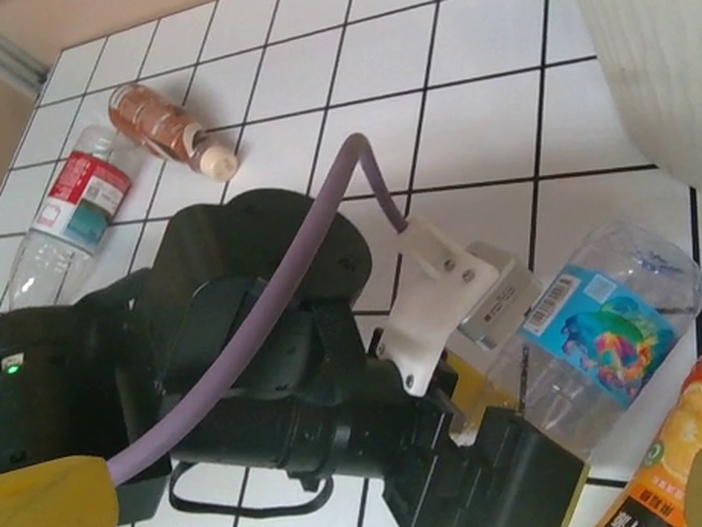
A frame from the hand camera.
Q1. In the frame, are the jaws right or left of the orange juice bottle located at 660,515? Format: JSON
A1. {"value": "left"}

Q2. In the photo, do the fingertips sit to the right or to the left of the blue label located at 606,332? Format: JSON
A2. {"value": "left"}

